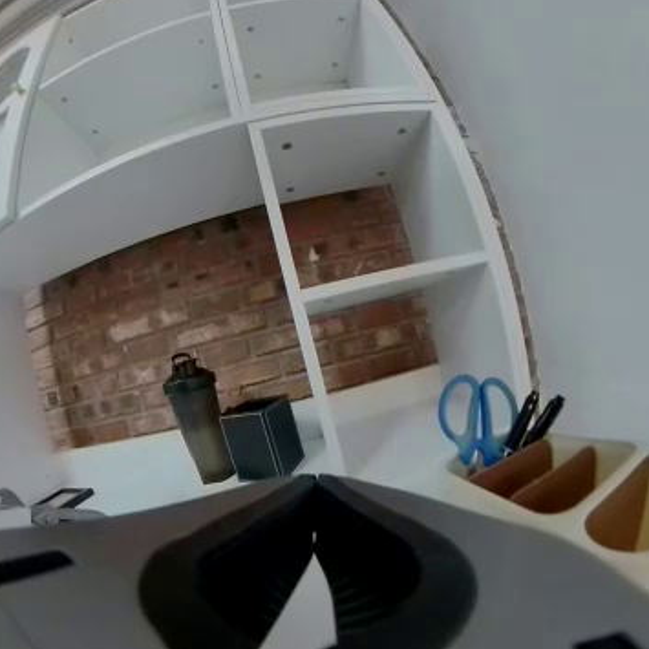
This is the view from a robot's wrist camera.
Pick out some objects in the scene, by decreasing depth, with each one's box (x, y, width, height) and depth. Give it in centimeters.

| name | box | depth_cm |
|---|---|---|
| dark shaker bottle | [163, 353, 71, 130] | 42.1 |
| black box | [221, 397, 82, 84] | 38.4 |
| blue scissors | [437, 375, 82, 93] | 20.5 |
| black pen | [503, 389, 36, 66] | 18.0 |
| black pen | [521, 395, 44, 51] | 16.7 |

